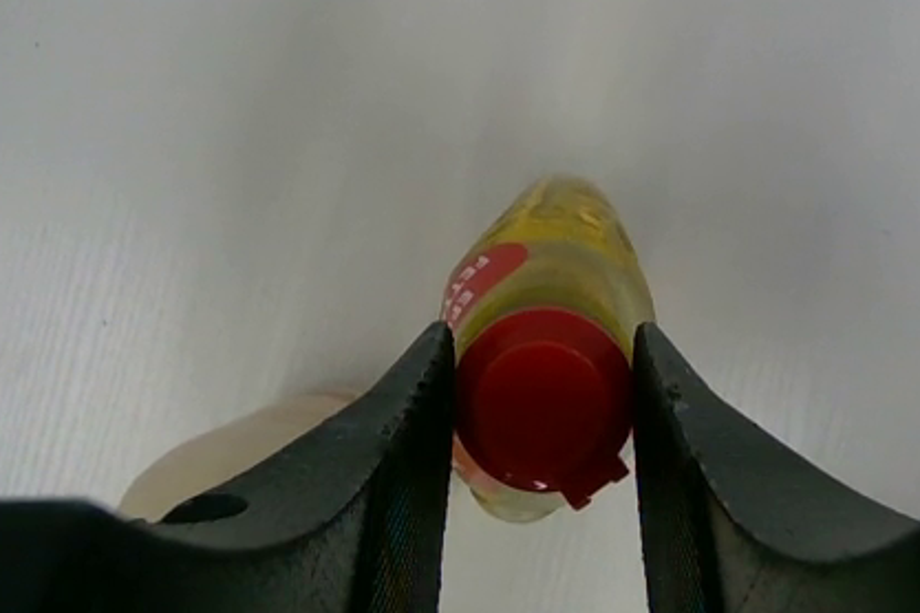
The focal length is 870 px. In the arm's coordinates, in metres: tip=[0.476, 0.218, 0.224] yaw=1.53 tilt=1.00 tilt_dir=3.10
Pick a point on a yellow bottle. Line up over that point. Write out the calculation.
Yellow bottle: at (546, 307)
Spot straight below the gripper: (545, 338)
Gap right in the image ≈ 0.000 m
Gap up in the image ≈ 0.005 m
Image right, in the arm's axes = (cos(yaw), sin(yaw)) = (cos(1.53), sin(1.53)) = (0.041, 0.999)
Image up, in the arm's axes = (-sin(yaw), cos(yaw)) = (-0.999, 0.041)
Move = gap right · image right + gap up · image up = 0.000 · (0.041, 0.999) + 0.005 · (-0.999, 0.041) = (-0.005, 0.000) m
Goal = tip + move = (0.476, 0.218) + (-0.005, 0.000) = (0.471, 0.218) m
Distance to move = √((-0.005)² + 0.000²) = 0.005 m
Lined up before the move (within 0.02 m)? 0.005 < 0.02, so yes
